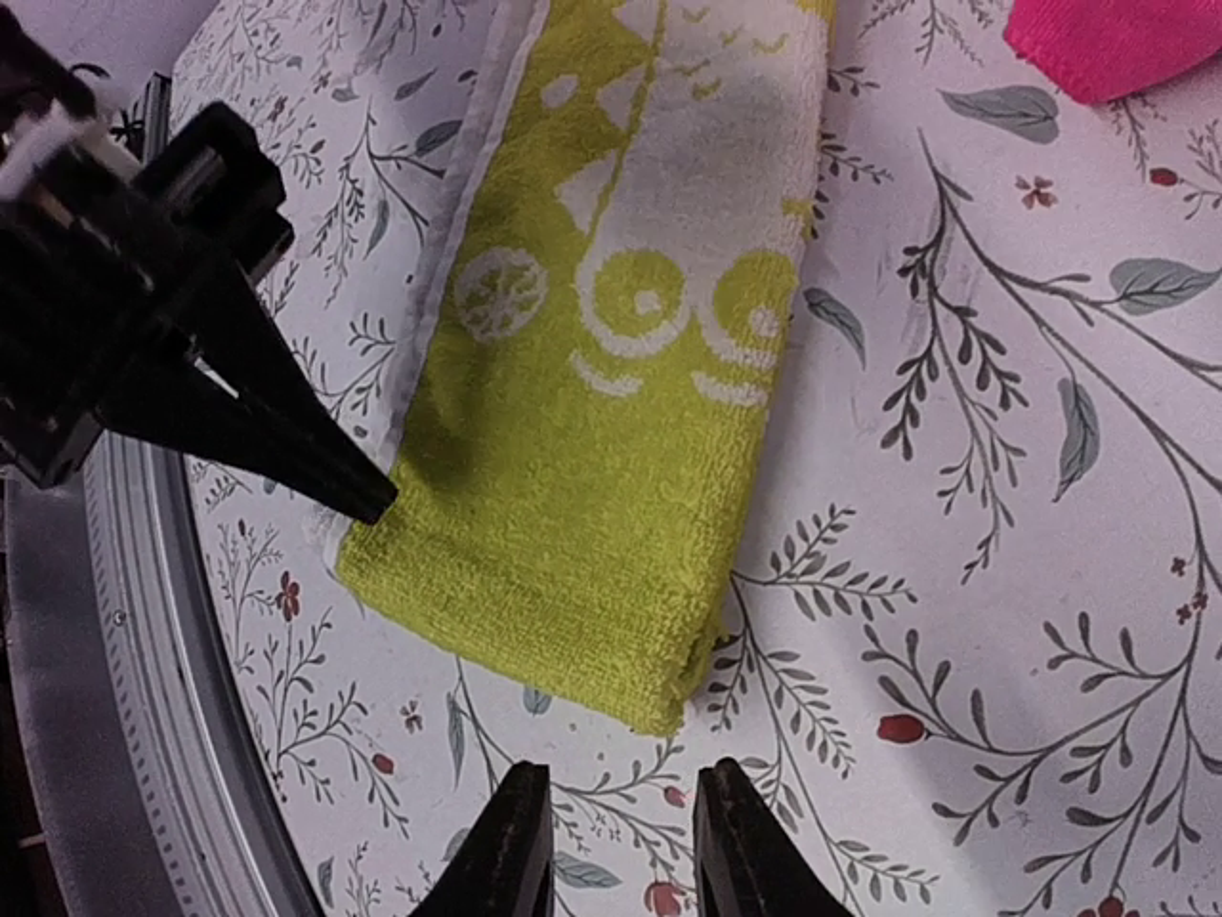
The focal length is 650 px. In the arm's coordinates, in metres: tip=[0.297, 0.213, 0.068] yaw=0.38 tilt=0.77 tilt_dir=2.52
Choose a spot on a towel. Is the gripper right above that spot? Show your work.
Towel: pixel (608, 262)
Going straight down, the gripper lands at: (742, 709)
Offset right in the picture ≈ -0.028 m
Offset up in the picture ≈ 0.117 m
Picture right, in the arm's axes = (cos(yaw), sin(yaw)) = (cos(0.38), sin(0.38)) = (0.929, 0.371)
Picture up, in the arm's axes = (-sin(yaw), cos(yaw)) = (-0.371, 0.929)
Move = offset right · picture right + offset up · picture up = -0.028 · (0.929, 0.371) + 0.117 · (-0.371, 0.929) = (-0.069, 0.098) m
Target = tip + move = (0.297, 0.213) + (-0.069, 0.098) = (0.228, 0.311) m
Distance to move = √((-0.069)² + 0.098²) = 0.120 m
Lined up (within 0.02 m)? 0.120 ≥ 0.02, so no
